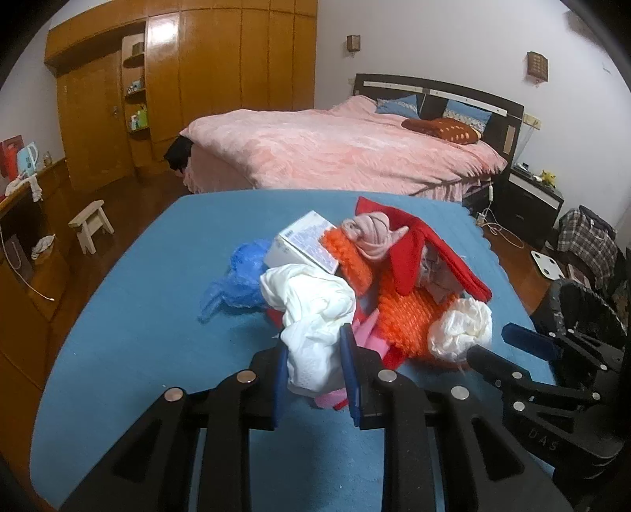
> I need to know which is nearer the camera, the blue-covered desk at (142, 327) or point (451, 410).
point (451, 410)
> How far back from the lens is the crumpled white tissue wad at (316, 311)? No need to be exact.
roughly 4 inches
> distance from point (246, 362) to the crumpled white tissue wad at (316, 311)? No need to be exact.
roughly 4 inches
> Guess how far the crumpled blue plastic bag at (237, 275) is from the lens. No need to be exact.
roughly 8 inches
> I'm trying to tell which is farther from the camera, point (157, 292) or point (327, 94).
point (327, 94)
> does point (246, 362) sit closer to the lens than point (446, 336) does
nope
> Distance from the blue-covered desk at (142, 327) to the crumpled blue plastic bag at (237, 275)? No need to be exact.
roughly 5 inches
